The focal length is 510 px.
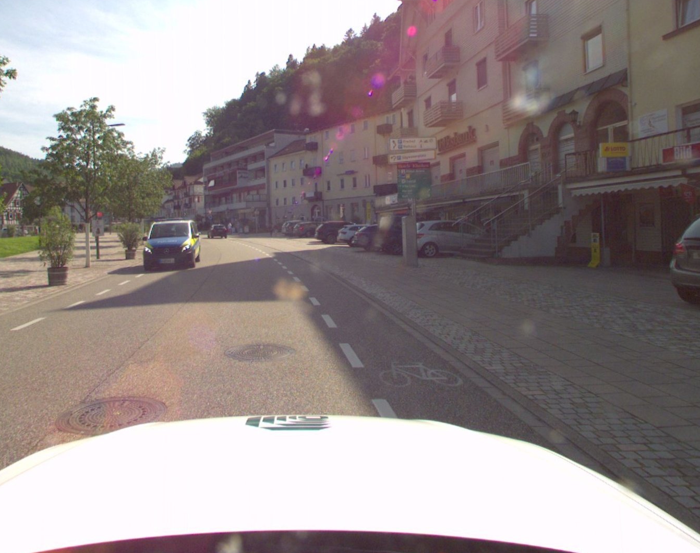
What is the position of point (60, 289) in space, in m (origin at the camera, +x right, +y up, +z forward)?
(-8.04, -0.39, 13.14)

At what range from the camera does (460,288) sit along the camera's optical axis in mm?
11789

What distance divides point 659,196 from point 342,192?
54.2m

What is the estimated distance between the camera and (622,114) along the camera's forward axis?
2113cm

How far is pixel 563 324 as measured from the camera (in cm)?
790

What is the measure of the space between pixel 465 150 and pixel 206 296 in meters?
24.4

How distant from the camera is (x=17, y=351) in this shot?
6.17m

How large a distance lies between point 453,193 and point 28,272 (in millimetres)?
20768

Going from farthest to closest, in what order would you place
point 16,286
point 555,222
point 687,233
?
point 555,222 → point 16,286 → point 687,233

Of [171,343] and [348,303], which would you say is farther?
[348,303]

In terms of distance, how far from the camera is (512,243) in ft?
60.1

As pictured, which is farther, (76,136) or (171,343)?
(76,136)

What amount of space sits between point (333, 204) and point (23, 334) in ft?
216

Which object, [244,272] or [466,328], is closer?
[466,328]

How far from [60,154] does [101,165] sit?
158 centimetres

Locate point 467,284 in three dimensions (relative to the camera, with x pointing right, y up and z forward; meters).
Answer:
(2.68, -0.15, 12.62)

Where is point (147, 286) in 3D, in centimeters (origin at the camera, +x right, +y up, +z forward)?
(-552, -27, 1317)

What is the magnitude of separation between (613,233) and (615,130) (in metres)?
3.80

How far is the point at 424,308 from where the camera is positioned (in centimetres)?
950

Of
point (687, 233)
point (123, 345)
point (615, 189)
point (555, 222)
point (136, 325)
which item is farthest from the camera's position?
point (555, 222)

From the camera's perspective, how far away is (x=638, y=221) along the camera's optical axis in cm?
1909

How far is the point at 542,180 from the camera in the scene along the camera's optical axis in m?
20.9

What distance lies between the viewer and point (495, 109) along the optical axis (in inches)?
1093
